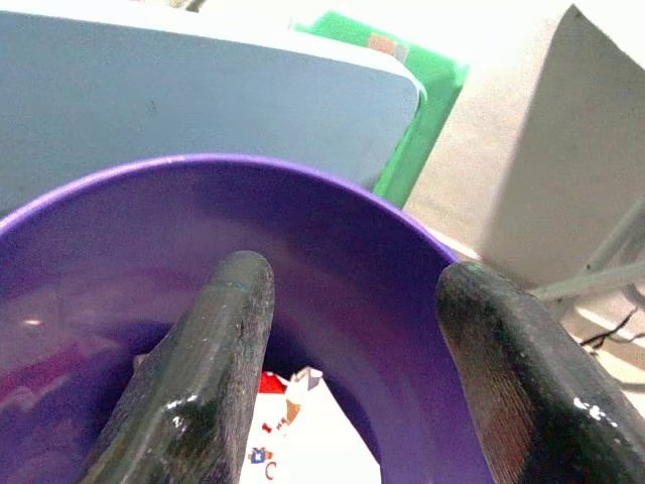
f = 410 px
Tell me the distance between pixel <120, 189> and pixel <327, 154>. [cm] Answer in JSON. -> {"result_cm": 17.4}
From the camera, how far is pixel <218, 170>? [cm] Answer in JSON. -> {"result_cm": 26.1}
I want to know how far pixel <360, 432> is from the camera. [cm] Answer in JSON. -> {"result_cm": 36.0}
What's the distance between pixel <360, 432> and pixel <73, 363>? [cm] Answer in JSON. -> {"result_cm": 23.4}
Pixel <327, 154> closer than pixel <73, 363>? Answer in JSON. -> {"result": false}
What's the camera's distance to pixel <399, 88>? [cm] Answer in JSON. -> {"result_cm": 33.9}
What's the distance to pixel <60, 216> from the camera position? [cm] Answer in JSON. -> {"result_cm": 20.6}
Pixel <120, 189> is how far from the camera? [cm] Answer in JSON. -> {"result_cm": 22.7}
